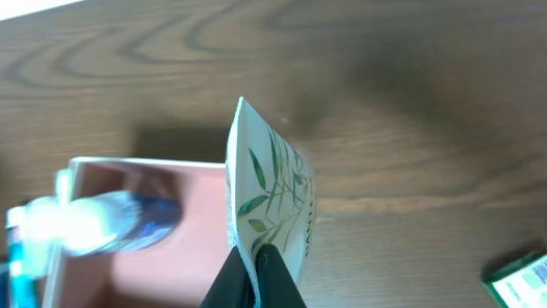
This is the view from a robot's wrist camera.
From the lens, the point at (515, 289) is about 30.0 cm away.
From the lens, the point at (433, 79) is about 37.5 cm away.
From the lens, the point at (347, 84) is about 38.9 cm away.
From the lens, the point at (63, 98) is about 45.1 cm away.
